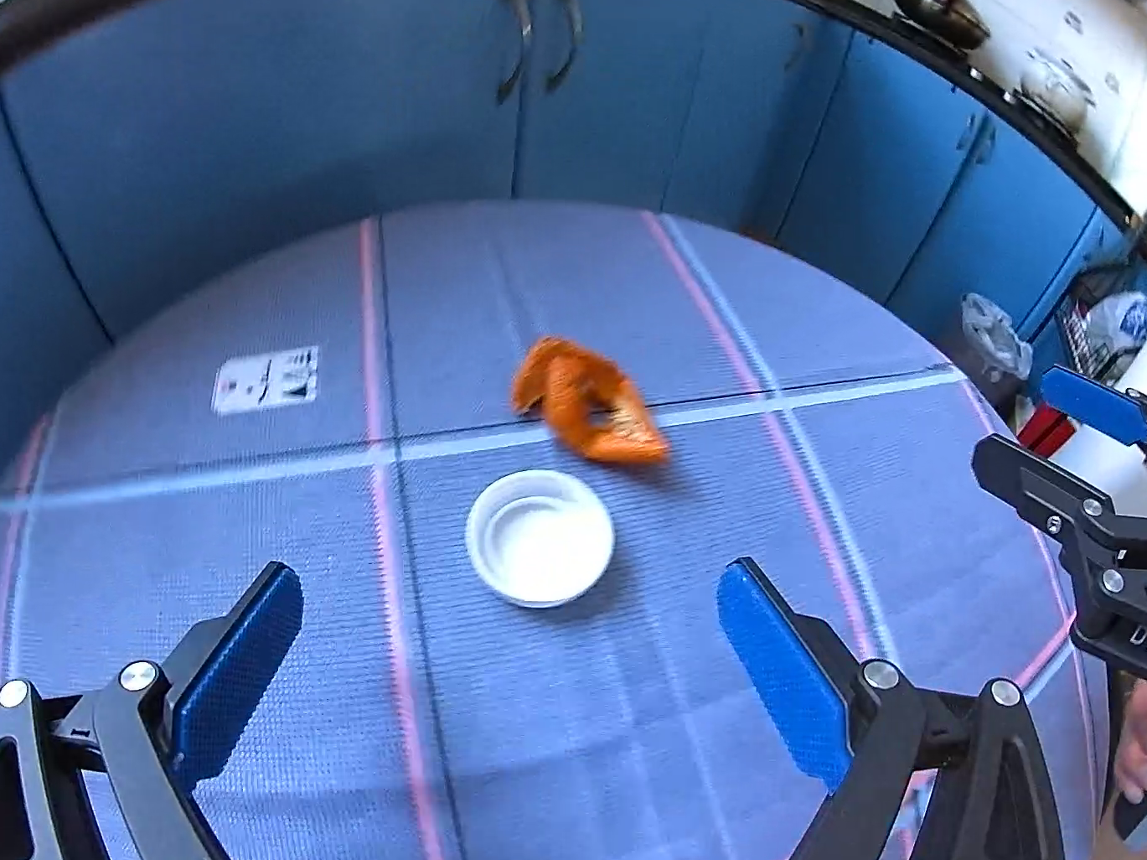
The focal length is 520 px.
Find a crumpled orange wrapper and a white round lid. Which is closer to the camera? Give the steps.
Crumpled orange wrapper: at (587, 402), depth: about 17.2 cm
White round lid: at (539, 538), depth: about 15.1 cm
Depths: 15.1 < 17.2
Answer: white round lid
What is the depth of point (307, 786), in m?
0.11
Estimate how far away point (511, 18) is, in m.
0.30
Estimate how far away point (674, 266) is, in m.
0.24
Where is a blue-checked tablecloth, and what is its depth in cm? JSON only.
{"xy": [311, 729], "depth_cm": 11.8}
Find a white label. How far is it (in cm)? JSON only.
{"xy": [266, 379], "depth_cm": 18.4}
